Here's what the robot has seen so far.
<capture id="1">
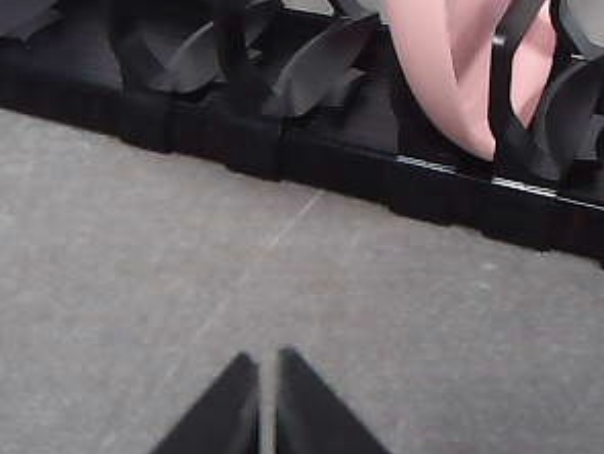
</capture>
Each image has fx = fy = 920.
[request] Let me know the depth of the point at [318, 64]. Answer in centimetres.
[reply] 40.3
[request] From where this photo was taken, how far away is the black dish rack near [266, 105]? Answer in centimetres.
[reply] 36.7
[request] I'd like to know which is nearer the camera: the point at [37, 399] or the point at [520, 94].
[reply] point at [37, 399]
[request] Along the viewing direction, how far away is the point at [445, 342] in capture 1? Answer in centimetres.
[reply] 29.7
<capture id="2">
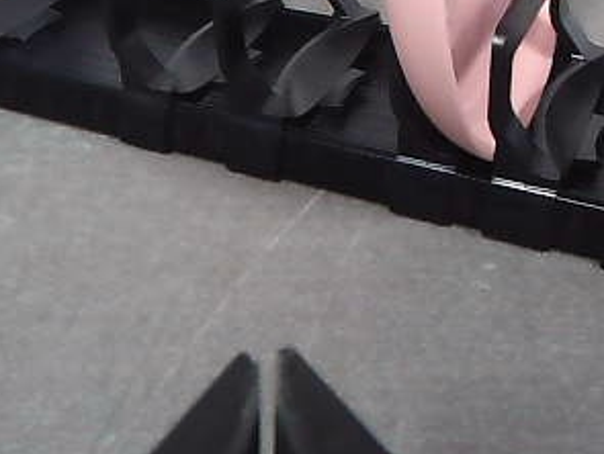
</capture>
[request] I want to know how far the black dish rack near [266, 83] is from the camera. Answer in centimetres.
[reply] 36.9
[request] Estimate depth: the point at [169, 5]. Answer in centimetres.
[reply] 47.3
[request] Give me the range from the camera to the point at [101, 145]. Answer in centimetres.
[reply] 39.2
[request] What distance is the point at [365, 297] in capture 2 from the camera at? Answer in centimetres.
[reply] 31.3
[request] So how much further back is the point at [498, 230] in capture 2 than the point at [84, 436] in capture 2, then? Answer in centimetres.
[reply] 6.6
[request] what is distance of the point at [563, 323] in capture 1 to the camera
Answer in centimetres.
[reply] 30.2
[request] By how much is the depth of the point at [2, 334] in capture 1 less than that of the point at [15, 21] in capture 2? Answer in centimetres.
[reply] 15.0
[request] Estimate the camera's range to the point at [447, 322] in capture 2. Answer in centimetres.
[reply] 30.4
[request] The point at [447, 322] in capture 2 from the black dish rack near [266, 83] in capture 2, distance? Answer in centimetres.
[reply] 12.6
